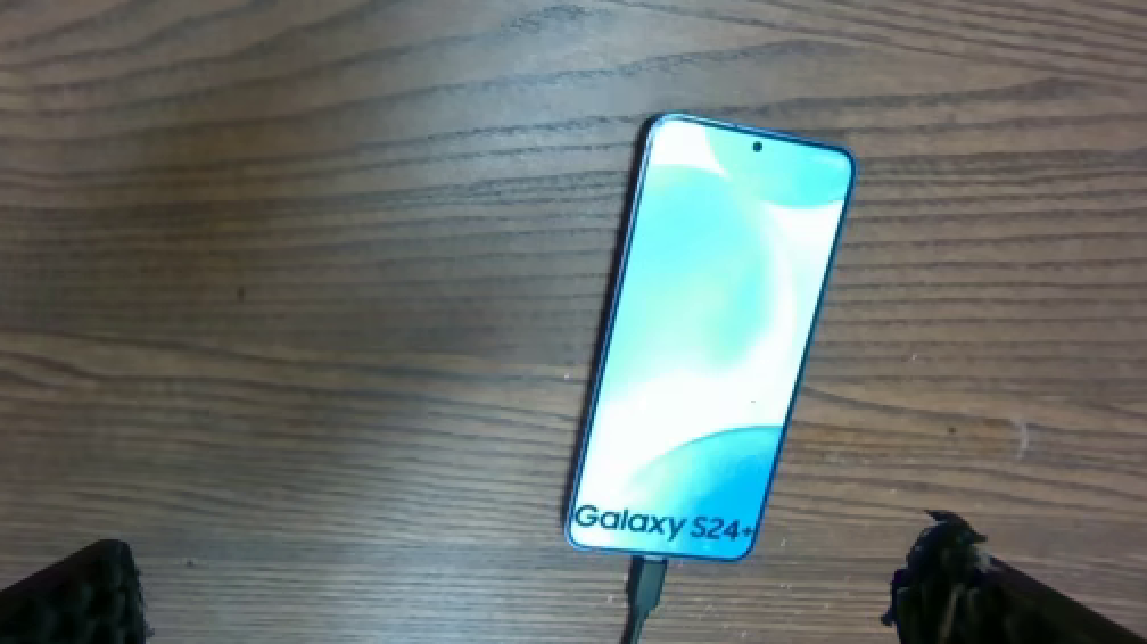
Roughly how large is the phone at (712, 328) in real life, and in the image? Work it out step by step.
Physical span: about 15.6 cm
Opposite edges: (664, 556), (754, 131)
Span in pixels = sqrt((754 - 664)^2 + (556 - 131)^2) = 434 px
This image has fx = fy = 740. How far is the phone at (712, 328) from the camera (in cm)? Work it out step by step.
Distance = focal length * physical span / span in pixels = 740 * 15.6 / 434 = 26.6 cm
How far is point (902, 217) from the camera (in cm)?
26.7
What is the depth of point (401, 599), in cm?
27.8
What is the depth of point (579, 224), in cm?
25.2
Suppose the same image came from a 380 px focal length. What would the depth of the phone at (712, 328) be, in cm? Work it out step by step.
Distance = focal length * physical span / span in pixels = 380 * 15.6 / 434 = 13.7 cm
